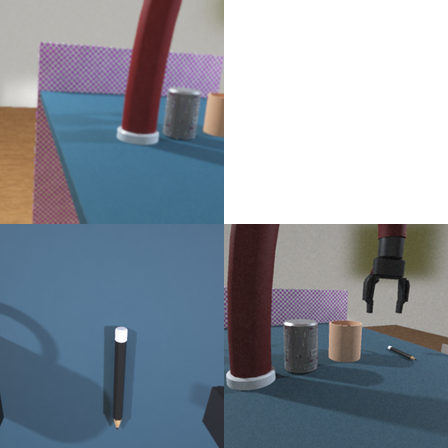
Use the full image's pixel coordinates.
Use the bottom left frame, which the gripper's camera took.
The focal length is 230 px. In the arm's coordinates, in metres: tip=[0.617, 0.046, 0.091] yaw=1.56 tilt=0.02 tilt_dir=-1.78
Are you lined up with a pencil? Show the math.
Pencil: at (119, 374)
Going straight down, the gripper lands at: (95, 318)
Error right in the picture ≈ 0.024 m
Error up in the picture ≈ -0.052 m
Picture right, in the arm's axes = (cos(yaw), sin(yaw)) = (cos(1.56), sin(1.56)) = (0.011, 1.000)
Picture up, in the arm's axes = (-sin(yaw), cos(yaw)) = (-1.000, 0.011)
Move = error right × picture right + error up × picture up = 0.024 × (0.011, 1.000) + (-0.052) × (-1.000, 0.011) = (0.052, 0.023) m
Goal = tip + move = (0.617, 0.046) + (0.052, 0.023) = (0.669, 0.069) m
Distance to move = √(0.052² + 0.023²) = 0.057 m
Lined up (within 0.02 m)? 0.057 ≥ 0.02, so no
